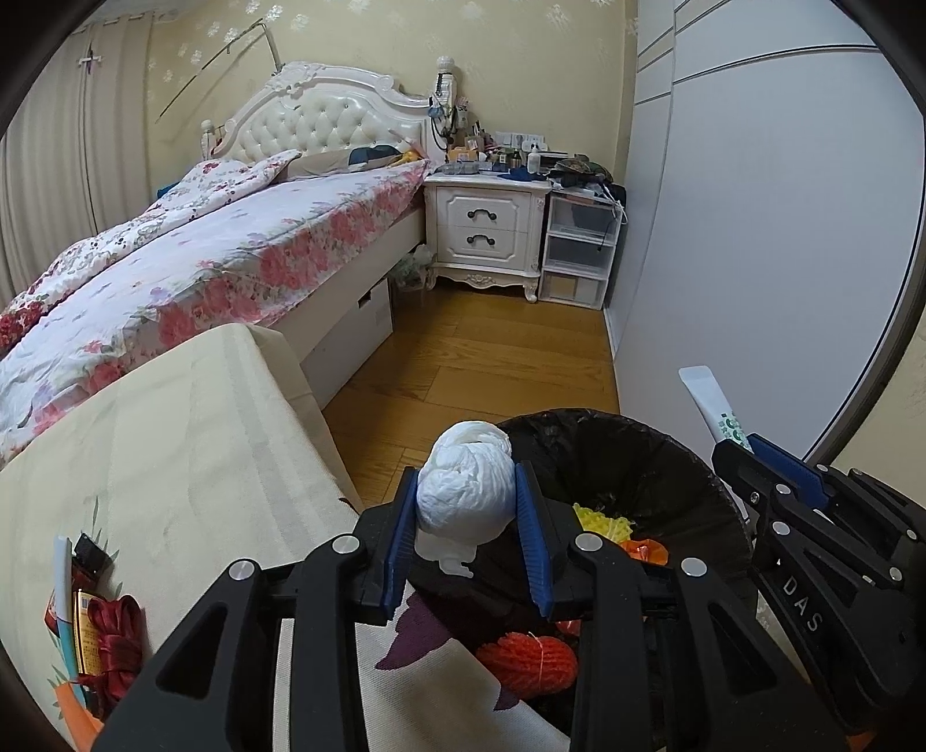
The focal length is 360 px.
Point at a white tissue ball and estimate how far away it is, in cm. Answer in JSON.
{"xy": [467, 474], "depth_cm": 10.0}
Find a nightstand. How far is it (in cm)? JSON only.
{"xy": [484, 220], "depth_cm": 138.2}
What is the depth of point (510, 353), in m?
1.29
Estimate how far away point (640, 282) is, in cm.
101.9
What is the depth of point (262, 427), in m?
0.18
